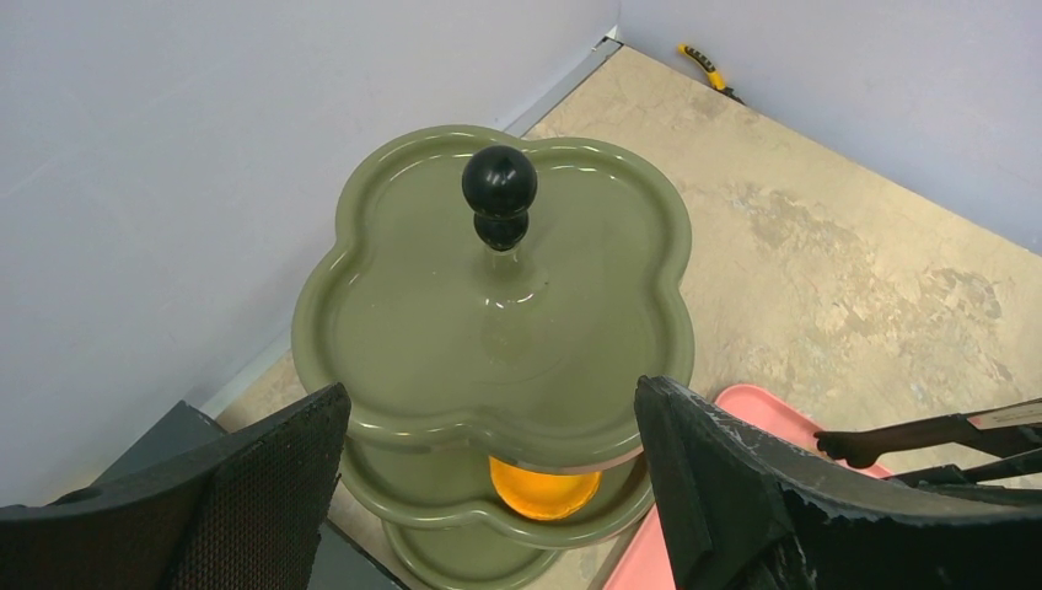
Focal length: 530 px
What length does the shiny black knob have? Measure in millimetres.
45
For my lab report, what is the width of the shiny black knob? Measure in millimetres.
26
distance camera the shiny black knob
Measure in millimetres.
198
